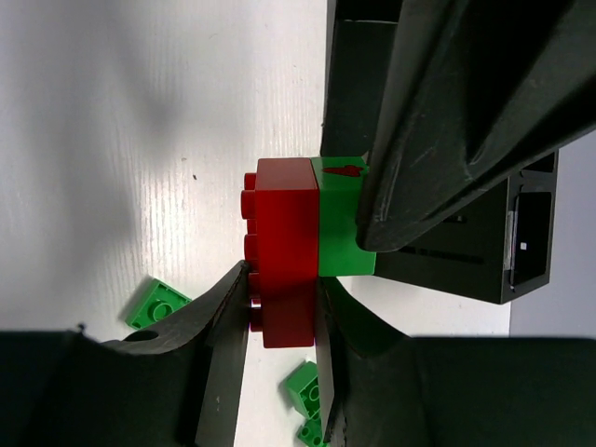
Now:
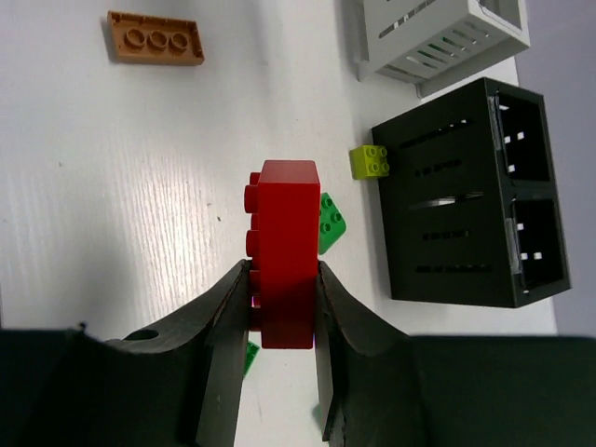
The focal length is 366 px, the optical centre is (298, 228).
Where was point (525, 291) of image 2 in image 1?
[511, 287]
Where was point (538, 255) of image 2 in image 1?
[523, 246]
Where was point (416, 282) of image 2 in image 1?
[399, 262]
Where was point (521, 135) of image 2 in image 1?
hidden
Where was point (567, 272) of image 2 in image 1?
[549, 267]
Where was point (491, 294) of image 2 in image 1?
[477, 287]
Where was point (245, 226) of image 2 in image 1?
[224, 188]
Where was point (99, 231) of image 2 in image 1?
[44, 182]
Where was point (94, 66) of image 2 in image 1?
out of view
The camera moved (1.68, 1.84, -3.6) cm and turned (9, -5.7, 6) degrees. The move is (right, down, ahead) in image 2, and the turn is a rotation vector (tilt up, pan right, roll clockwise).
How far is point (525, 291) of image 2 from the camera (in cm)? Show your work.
In image 1: (511, 287)
Lens distortion: small
Corrected for the turn = (511, 287) rotated by (-9, 5.7, -6) degrees = (581, 327)
Parallax in x = 581 − 525 = 56 px
Pixels from centre = 581 − 298 = 283 px
Depth = (focal length × move right − pixels from centre × move ahead) ÷ parallax = (366 × 1.68 − 283 × (-3.6)) ÷ 56 = (614.88 − (-1018.8)) ÷ 56 = 1633.68 ÷ 56 = 29.2 cm
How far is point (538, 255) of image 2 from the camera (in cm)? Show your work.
In image 1: (523, 246)
Lens distortion: small
Corrected for the turn = (523, 246) rotated by (-9, 5.7, -6) degrees = (585, 280)
Parallax in x = 585 − 538 = 47 px
Pixels from centre = 585 − 298 = 287 px
Depth = (focal length × move right − pixels from centre × move ahead) ÷ parallax = (366 × 1.68 − 287 × (-3.6)) ÷ 47 = (614.88 − (-1033.2)) ÷ 47 = 1648.08 ÷ 47 = 35.1 cm
